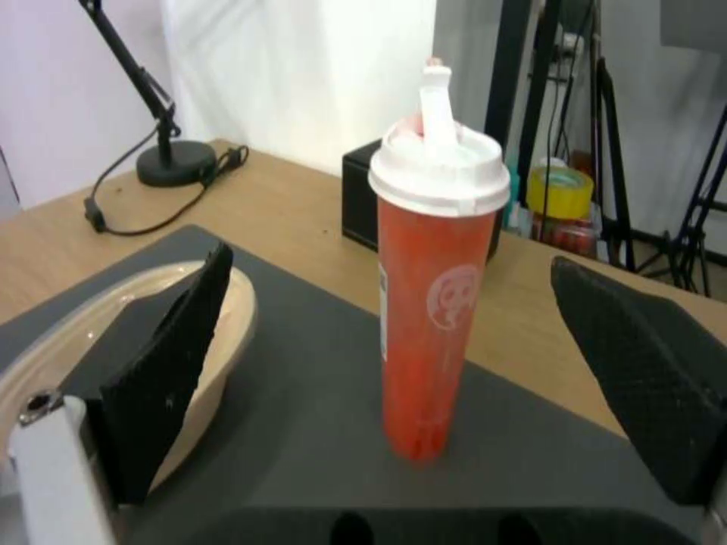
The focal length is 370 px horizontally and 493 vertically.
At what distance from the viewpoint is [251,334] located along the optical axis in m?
0.305

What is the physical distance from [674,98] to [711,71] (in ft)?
0.520

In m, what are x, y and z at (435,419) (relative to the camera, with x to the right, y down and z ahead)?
(0.053, 0.083, 0.276)

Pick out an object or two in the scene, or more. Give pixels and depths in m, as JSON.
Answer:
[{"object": "cup lid", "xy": [439, 171], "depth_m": 0.204}]

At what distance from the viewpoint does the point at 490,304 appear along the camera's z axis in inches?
17.76

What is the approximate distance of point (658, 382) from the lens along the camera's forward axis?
0.079m

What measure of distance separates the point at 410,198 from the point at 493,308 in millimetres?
282

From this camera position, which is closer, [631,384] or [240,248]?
[631,384]

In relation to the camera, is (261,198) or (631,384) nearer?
(631,384)

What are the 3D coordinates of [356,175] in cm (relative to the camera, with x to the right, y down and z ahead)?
(-1.0, -10.0, 50.8)

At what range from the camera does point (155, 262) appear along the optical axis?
0.488 metres

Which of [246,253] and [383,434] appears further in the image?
[246,253]

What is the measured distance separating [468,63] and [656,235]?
7.415ft

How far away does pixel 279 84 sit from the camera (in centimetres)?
74.6

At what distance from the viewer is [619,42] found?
2044 mm

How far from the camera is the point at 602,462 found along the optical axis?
0.989 feet

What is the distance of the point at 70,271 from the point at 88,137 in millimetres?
603

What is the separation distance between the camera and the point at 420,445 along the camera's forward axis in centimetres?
28.8
